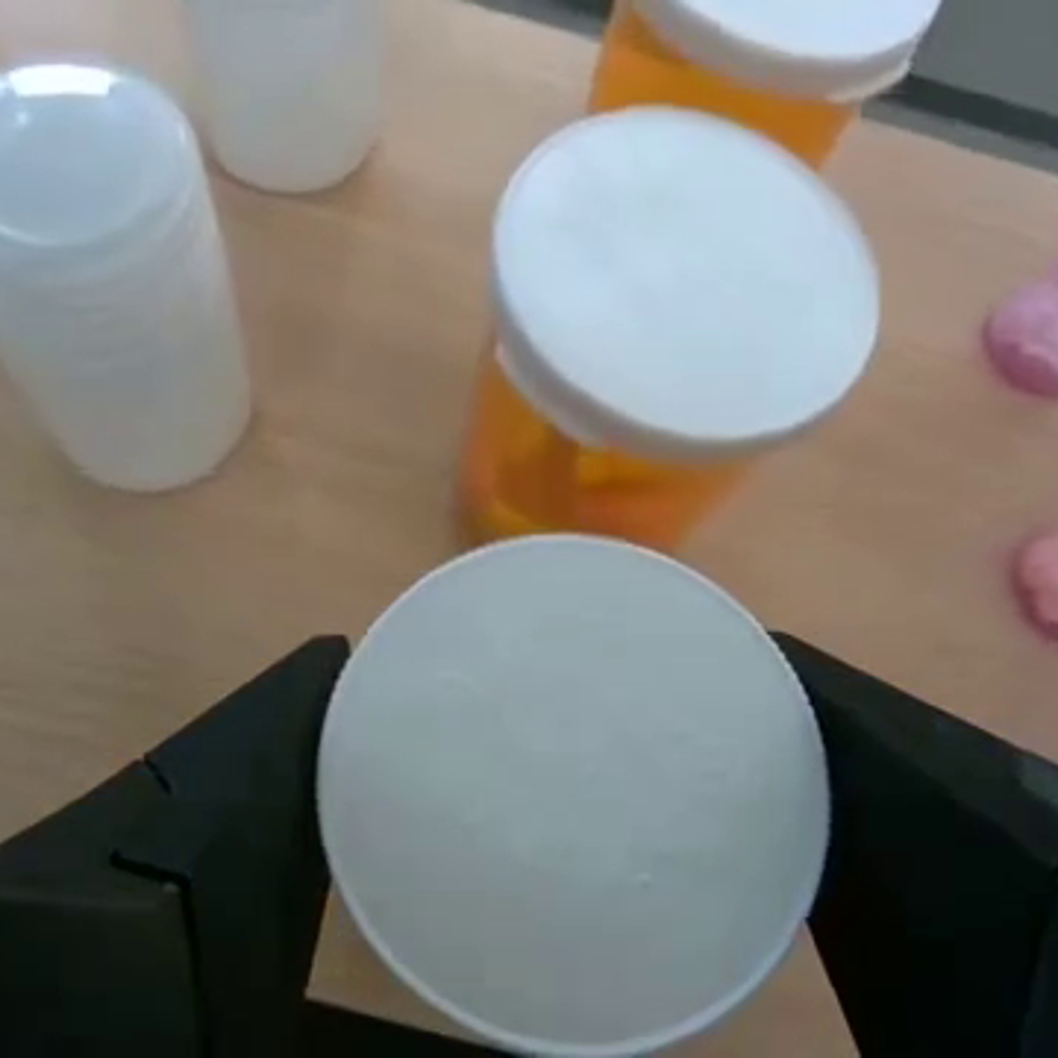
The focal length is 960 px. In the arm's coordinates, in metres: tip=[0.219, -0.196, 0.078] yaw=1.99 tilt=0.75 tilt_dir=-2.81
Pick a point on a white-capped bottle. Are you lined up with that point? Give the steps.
White-capped bottle: pixel (574, 677)
Going straight down, the gripper lands at: (574, 690)
Gap right in the image ≈ -0.004 m
Gap up in the image ≈ -0.004 m
Image right, in the arm's axes = (cos(yaw), sin(yaw)) = (cos(1.99), sin(1.99)) = (-0.407, 0.913)
Image up, in the arm's axes = (-sin(yaw), cos(yaw)) = (-0.913, -0.407)
Move = gap right × image right + gap up × image up = -0.004 × (-0.407, 0.913) + (-0.004) × (-0.913, -0.407) = (0.005, -0.002) m
Goal = tip + move = (0.219, -0.196) + (0.005, -0.002) = (0.224, -0.198) m
Distance to move = √(0.005² + (-0.002)²) = 0.005 m
Lined up (within 0.02 m)? 0.005 < 0.02, so yes
